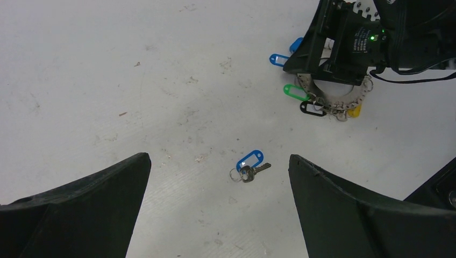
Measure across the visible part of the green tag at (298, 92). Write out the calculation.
Real size ≈ 4.9 cm
Opposite edges: (283, 87), (309, 97)
Apparent size = sqrt((309 - 283)^2 + (97 - 87)^2) = 28 px
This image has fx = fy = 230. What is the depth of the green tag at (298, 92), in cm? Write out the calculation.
Distance = focal length * real size / apparent size = 230 * 4.9 / 28 = 40.2 cm
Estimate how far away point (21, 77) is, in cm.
36.0
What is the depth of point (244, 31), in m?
0.444
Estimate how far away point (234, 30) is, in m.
0.442
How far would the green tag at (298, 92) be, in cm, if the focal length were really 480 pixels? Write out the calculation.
Distance = focal length * real size / apparent size = 480 * 4.9 / 28 = 84.0 cm
